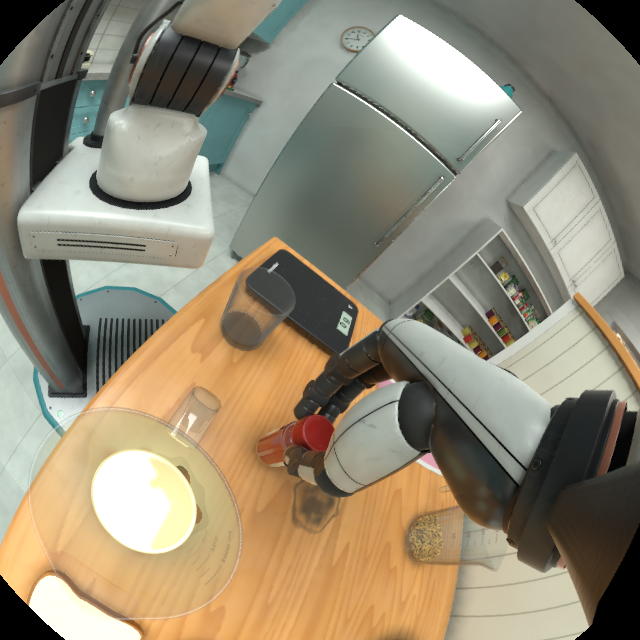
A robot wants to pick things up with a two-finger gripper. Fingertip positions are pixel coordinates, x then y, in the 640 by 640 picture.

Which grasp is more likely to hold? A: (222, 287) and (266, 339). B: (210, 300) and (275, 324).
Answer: A

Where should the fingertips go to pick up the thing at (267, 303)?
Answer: [[229, 285], [286, 323]]

